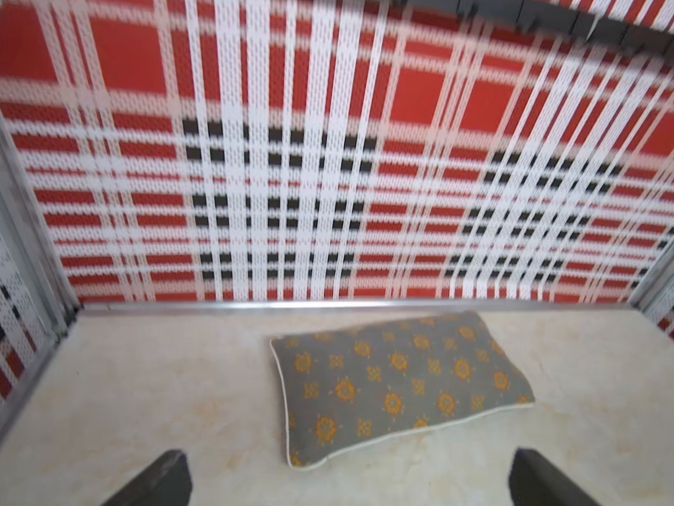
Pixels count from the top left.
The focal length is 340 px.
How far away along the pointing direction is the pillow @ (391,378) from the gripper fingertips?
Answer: Around 277 millimetres
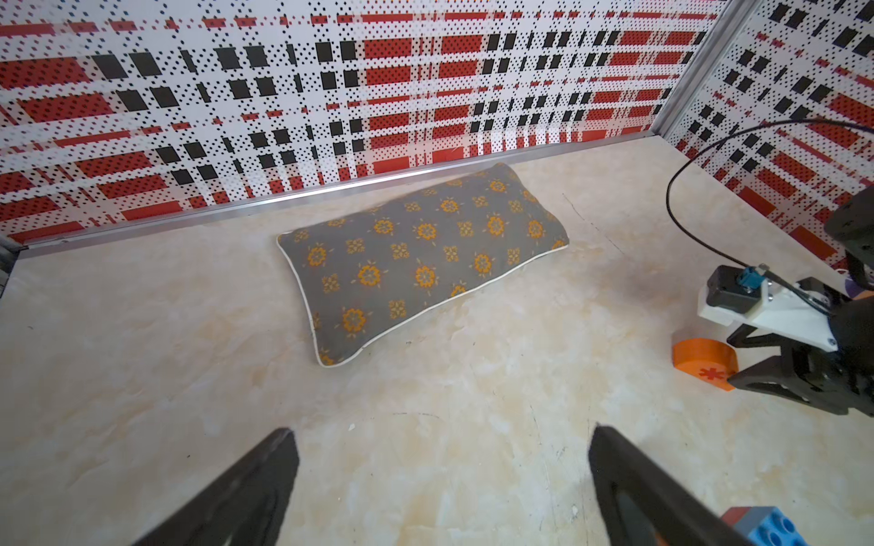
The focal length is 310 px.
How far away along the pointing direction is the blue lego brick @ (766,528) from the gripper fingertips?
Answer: Around 50 millimetres
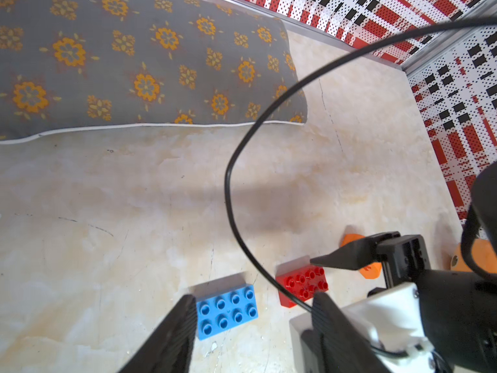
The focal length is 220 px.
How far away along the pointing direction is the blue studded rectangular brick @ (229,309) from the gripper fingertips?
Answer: Around 83 millimetres
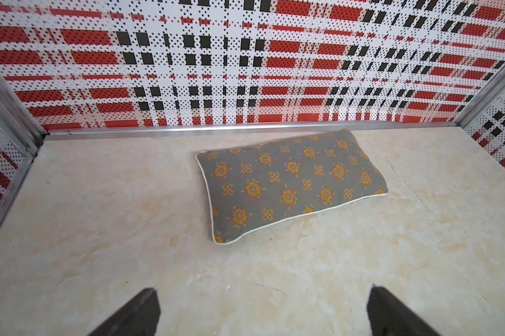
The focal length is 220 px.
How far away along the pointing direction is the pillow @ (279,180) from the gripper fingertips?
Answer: Around 277 millimetres
